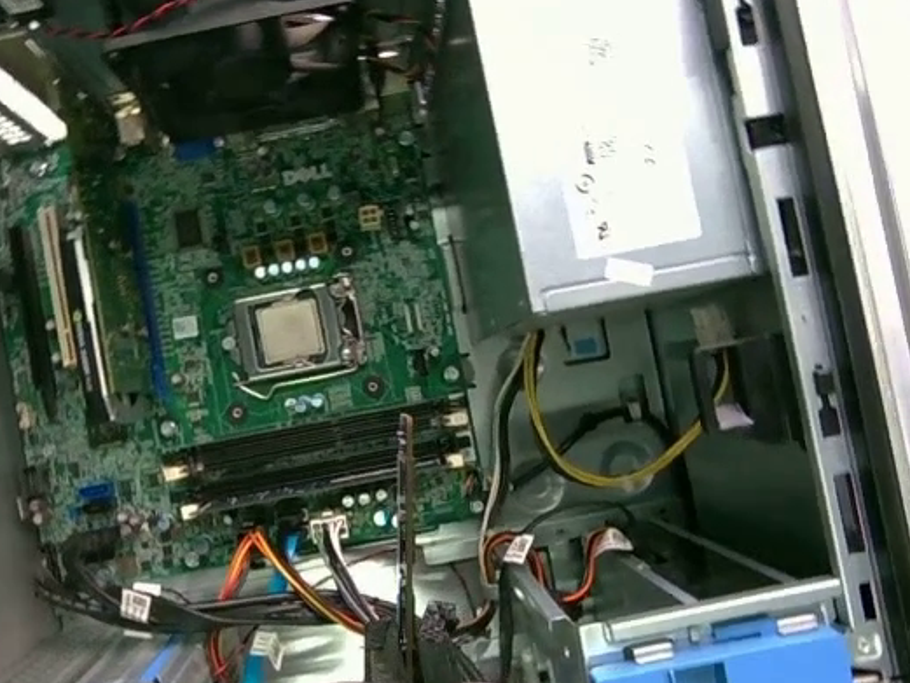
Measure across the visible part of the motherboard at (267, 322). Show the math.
Physical size ≈ 24.4 cm
Edges: (9, 359), (450, 297)
Size in pixels = √((450 − 9)² + (359 − 297)²) = 445 px
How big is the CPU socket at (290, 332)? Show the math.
Physical size ≈ 6.6 cm
Edges: (239, 343), (359, 319)
Size in pixels = √((359 − 239)² + (343 − 319)²) = 122 px
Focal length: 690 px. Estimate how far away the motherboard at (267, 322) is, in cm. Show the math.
Distance = focal length × physical size / size in pixels = 690 × 24.4 / 445 = 37.8 cm
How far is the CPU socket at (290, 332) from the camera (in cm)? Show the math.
Distance = focal length × physical size / size in pixels = 690 × 6.6 / 122 = 37.3 cm
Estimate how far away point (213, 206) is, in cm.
37.9
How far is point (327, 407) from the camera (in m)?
0.375
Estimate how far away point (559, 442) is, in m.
0.383
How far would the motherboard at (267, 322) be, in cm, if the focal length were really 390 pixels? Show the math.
Distance = focal length × physical size / size in pixels = 390 × 24.4 / 445 = 21.4 cm
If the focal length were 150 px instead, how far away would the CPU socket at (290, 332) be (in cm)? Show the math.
Distance = focal length × physical size / size in pixels = 150 × 6.6 / 122 = 8.1 cm
